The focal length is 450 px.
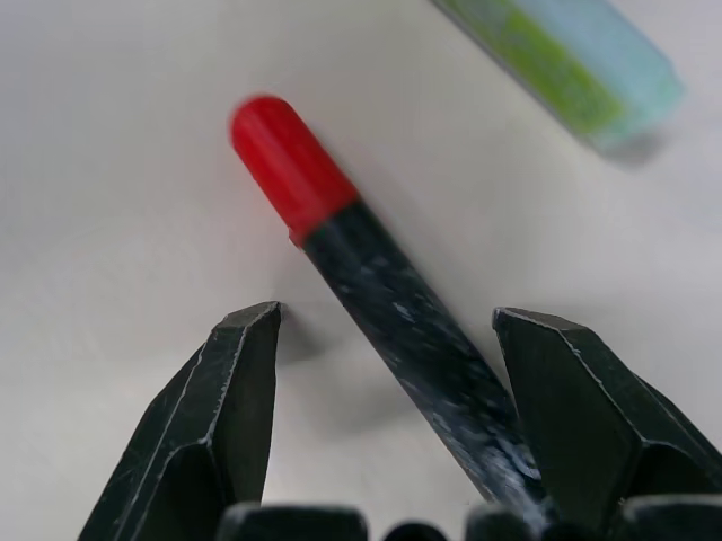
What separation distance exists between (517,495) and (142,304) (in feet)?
0.30

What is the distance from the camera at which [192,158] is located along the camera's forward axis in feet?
0.35

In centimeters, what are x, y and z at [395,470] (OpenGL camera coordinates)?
(0.9, -4.6, -10.2)

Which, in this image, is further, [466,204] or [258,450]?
[466,204]

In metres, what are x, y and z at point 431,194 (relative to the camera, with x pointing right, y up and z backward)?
(0.019, 0.019, -0.110)

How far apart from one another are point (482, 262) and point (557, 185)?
0.03m

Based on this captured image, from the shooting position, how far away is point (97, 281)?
0.343 ft

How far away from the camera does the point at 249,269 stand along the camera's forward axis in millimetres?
106

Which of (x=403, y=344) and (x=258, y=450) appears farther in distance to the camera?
(x=403, y=344)

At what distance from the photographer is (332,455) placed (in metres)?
0.10

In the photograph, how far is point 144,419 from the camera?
0.06 m

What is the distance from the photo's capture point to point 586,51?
0.327 ft

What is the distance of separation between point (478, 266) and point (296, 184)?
0.05m

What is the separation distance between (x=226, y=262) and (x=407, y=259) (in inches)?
1.70

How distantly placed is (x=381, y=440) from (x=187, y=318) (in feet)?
0.17

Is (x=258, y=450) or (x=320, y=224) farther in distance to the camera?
(x=320, y=224)

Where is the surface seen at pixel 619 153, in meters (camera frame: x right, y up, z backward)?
(0.071, 0.031, -0.117)

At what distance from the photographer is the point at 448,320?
0.329ft

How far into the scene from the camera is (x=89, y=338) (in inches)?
4.07

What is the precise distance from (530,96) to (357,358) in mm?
82

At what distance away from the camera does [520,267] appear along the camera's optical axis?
0.11 meters
